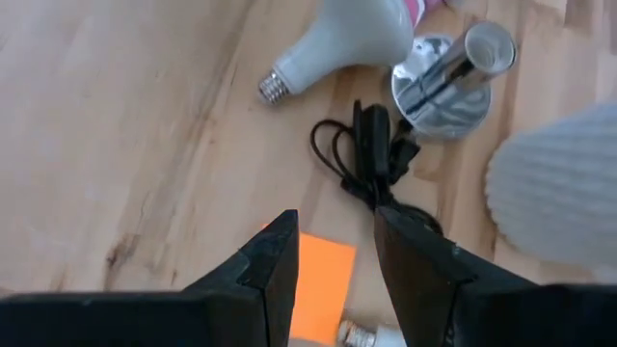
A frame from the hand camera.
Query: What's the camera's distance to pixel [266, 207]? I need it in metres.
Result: 0.255 m
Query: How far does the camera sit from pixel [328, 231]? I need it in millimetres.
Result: 259 mm
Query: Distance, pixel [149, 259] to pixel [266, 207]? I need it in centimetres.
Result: 9.7 cm
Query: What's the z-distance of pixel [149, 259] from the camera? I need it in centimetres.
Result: 23.7 cm
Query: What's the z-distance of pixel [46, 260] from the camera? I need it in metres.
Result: 0.227 m
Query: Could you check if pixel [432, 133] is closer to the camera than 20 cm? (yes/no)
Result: no
